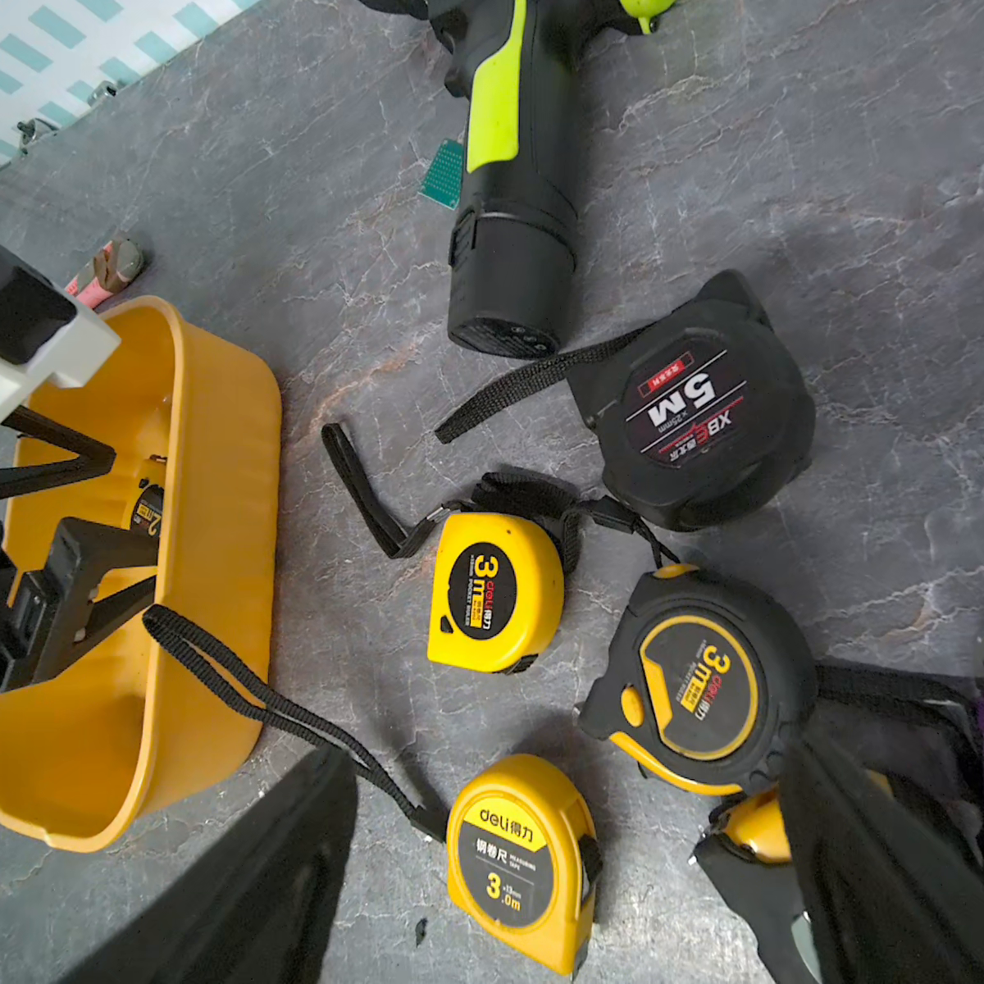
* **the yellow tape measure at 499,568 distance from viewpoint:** 8.4 inches
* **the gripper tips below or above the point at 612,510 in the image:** below
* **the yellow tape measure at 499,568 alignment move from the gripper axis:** 1.1 inches to the left and 1.4 inches down
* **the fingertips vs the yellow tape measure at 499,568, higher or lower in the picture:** lower
